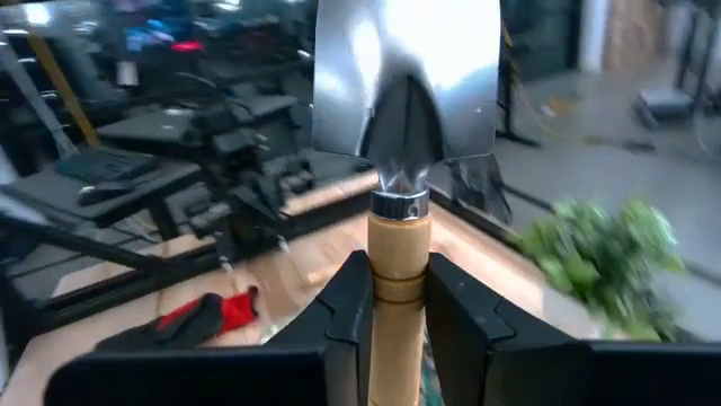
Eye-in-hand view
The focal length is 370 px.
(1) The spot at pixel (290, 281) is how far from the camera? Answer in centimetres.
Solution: 60.6 centimetres.
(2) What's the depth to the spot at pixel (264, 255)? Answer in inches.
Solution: 27.2 inches.
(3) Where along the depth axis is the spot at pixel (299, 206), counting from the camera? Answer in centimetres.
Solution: 84.6 centimetres.
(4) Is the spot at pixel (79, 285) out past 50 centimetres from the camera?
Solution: Yes.
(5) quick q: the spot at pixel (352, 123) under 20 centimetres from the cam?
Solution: Yes.
